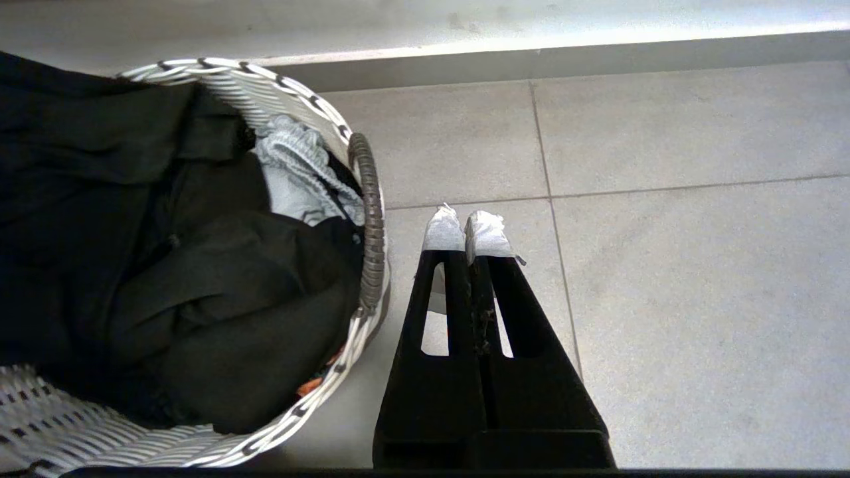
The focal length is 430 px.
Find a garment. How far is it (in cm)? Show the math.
Location: (314, 198)
Edge pixels: (271, 202), (329, 164)
Apparent span = sqrt((329 - 271)^2 + (202 - 164)^2) = 69 px
True span ≈ 6.8 cm
Depth = focal length * true span / apparent span = 430 * 6.8 / 69 = 42.4 cm
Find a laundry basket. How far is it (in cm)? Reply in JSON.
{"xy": [66, 433], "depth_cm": 31.7}
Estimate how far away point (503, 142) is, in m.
0.73
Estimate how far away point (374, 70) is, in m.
0.71
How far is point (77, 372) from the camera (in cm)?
32.7
